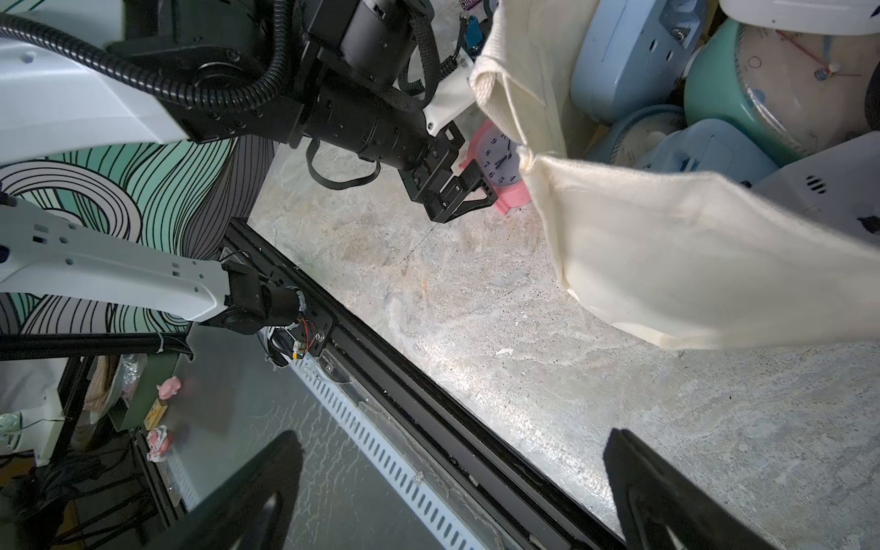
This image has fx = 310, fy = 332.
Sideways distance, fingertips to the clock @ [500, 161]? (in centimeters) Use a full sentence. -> I need to move sideways to line up with the clock @ [500, 161], and the move is 6 cm to the right.
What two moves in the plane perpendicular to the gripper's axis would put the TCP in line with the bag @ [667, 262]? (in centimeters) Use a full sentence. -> Aligning the claw with the bag @ [667, 262] in the tool frame takes 10 cm to the right and 3 cm up.
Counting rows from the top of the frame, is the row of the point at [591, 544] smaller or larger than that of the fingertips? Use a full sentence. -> The row number is larger for the point at [591, 544].
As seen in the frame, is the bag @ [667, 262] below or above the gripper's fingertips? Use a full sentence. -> The bag @ [667, 262] appears above the gripper's fingertips in the frame.
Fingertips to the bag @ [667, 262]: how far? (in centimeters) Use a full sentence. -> The Euclidean distance from the gripper fingertips to the bag @ [667, 262] is 12 cm.
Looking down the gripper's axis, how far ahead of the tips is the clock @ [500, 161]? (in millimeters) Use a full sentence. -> Along where the gripper points, the separation between its tips and the clock @ [500, 161] is 349 mm.
